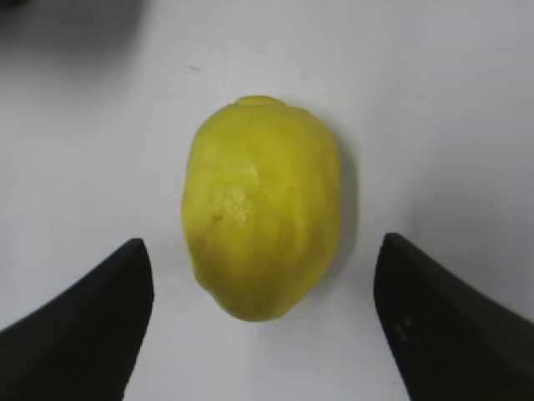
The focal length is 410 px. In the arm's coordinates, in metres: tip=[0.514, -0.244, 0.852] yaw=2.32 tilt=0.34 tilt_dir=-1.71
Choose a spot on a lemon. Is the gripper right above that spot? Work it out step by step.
Lemon: at (262, 200)
Where the gripper would land: (274, 252)
Offset right in the image ≈ -0.004 m
Offset up in the image ≈ 0.018 m
Image right, in the arm's axes = (cos(yaw), sin(yaw)) = (cos(2.32), sin(2.32)) = (-0.681, 0.732)
Image up, in the arm's axes = (-sin(yaw), cos(yaw)) = (-0.732, -0.681)
Move = offset right * image right + offset up * image up = -0.004 * (-0.681, 0.732) + 0.018 * (-0.732, -0.681) = (-0.010, -0.015) m
New position = tip + move = (0.514, -0.244) + (-0.010, -0.015) = (0.504, -0.259) m
Length of the move = sqrt((-0.010)^2 + (-0.015)^2) = 0.018 m
Lined up (within 0.02 m)? 0.018 < 0.02, so yes
